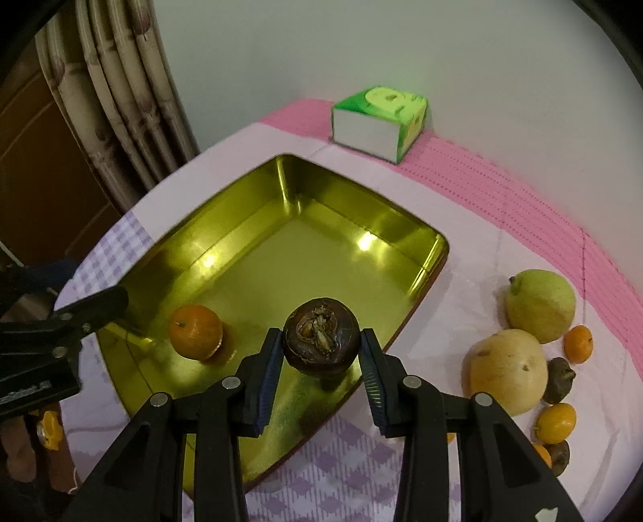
> Let me know the depth of the gold tin tray near (293,233). (Unit: millimeters)
225 millimeters
> I'm curious how wide the dark brown fruit near (322,330) is. (Unit: millimeters)
35 millimeters
> Quick one: depth of the green tissue box near (380,122)? (Unit: millimeters)
245 millimeters
